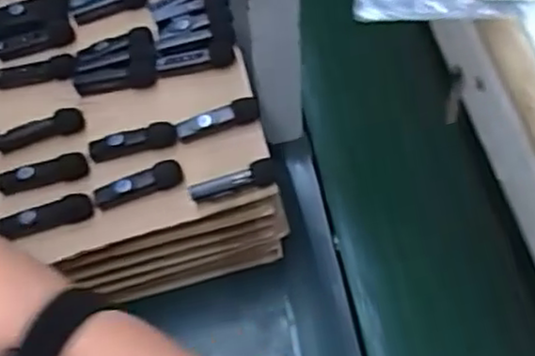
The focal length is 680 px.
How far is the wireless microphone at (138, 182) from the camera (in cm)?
50.6
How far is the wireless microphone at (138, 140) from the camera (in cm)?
52.9
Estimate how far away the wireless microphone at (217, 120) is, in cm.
53.9
